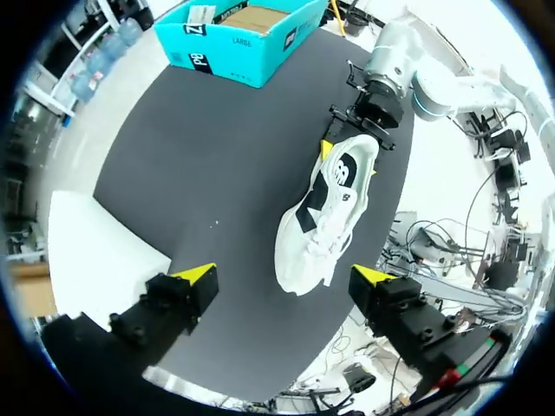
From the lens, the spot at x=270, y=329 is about 33 centimetres away.
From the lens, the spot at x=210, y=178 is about 32 centimetres away.
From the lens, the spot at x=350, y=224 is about 26 centimetres away.
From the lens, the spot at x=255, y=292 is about 33 centimetres away.
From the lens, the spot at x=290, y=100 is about 35 centimetres away.
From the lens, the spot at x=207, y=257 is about 32 centimetres away.
